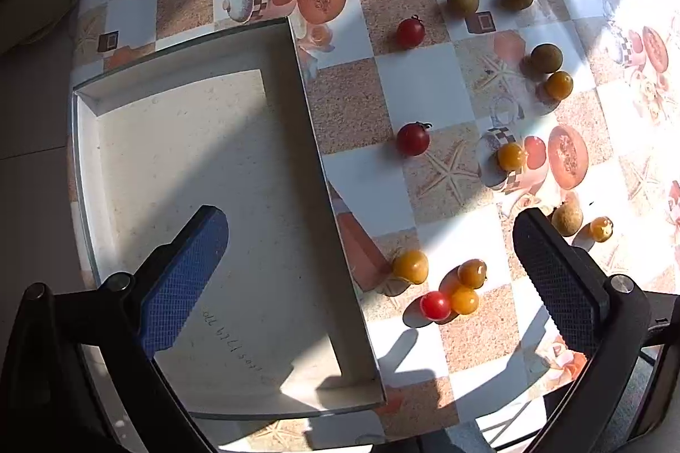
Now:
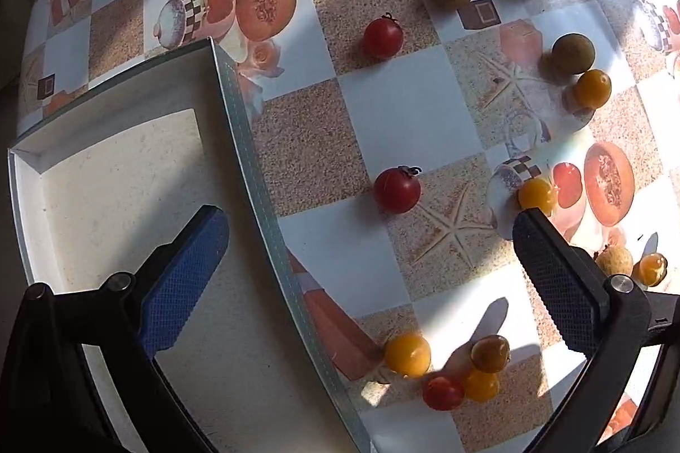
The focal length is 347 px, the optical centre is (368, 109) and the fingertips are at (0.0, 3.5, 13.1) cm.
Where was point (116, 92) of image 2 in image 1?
[190, 52]
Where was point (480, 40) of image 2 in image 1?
[479, 42]
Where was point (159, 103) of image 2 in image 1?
[228, 63]
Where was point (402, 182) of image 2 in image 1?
[418, 133]
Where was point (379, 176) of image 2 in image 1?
[401, 129]
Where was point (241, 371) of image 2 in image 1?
[277, 283]
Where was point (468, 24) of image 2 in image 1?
[471, 29]
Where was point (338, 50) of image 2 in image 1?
[376, 37]
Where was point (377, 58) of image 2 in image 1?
[405, 46]
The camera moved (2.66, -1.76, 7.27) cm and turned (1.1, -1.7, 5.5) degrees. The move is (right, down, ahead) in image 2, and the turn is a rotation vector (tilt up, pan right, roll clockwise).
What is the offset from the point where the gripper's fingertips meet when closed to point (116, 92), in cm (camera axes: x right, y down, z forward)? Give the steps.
Same point in image 1: (190, 52)
Lens distortion: too large to triangulate
Estimated depth: about 17.5 cm
Right of the camera: about -15.7 cm
Down from the camera: about -1.0 cm
From the fingertips = (right, down, depth) - fingertips = (-15.7, -1.0, 17.5) - (0.0, 3.5, 13.1) = (-15.7, -4.5, 4.4) cm
Between the fingers? no
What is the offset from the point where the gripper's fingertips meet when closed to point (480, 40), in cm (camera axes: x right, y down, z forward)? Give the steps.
Same point in image 1: (479, 42)
Lens distortion: small
Without the rotation = (479, 42) rotated by (-1.1, 1.7, -5.5) degrees = (483, 37)
Shift in x = 483 - 480 = 3 px, too small to triangulate
Estimated depth: about 19.6 cm
Right of the camera: about 6.7 cm
Down from the camera: about -4.1 cm
From the fingertips = (right, down, depth) - fingertips = (6.7, -4.1, 19.6) - (0.0, 3.5, 13.1) = (6.7, -7.6, 6.5) cm
Between the fingers? no
